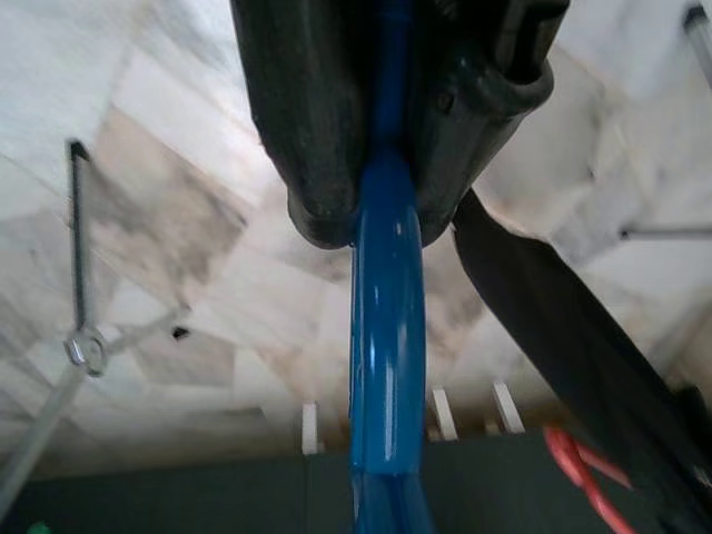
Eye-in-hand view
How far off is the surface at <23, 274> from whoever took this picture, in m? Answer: 0.950
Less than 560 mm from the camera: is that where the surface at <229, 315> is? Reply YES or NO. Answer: NO.
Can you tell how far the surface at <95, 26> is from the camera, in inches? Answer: 26.3
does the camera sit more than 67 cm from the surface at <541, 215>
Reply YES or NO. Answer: YES.
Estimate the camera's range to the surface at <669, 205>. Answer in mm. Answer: 980
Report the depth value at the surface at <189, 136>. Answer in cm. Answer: 79.0
